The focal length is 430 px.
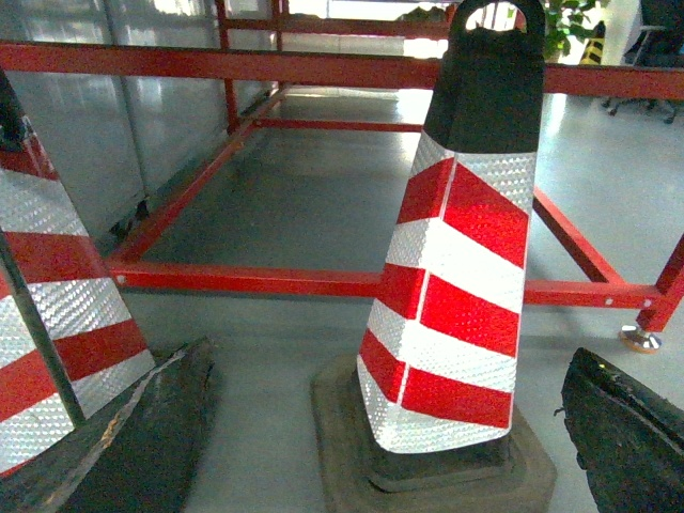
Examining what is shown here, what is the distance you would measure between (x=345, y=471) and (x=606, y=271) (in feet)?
2.38

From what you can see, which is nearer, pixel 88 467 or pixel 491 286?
pixel 88 467

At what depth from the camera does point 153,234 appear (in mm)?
1064

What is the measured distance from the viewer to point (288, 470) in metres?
0.68

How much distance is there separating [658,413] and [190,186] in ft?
4.48

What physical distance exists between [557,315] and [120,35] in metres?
1.32

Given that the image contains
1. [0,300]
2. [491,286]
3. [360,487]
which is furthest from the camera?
[360,487]

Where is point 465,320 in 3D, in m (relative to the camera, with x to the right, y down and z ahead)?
(0.139, 0.065, 0.529)

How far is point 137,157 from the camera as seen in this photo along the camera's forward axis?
49.31 inches

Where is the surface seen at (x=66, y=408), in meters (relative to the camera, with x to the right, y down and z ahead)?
(-0.306, 0.153, 0.462)

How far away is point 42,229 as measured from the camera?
0.49 meters

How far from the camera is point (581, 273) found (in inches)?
47.82

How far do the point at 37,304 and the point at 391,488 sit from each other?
515 millimetres

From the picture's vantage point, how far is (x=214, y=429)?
0.73 meters

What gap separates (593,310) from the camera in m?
1.08

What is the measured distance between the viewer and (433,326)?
52.4cm

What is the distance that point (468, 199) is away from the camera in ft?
1.52

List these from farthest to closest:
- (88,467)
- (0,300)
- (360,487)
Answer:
(360,487), (0,300), (88,467)

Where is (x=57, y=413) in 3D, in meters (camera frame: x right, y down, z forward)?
(-0.344, 0.171, 0.502)

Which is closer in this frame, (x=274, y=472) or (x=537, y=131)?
(x=537, y=131)

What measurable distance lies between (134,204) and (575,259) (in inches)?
47.77

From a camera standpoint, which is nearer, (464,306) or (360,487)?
(464,306)

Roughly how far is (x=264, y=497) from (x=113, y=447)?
66.0 centimetres
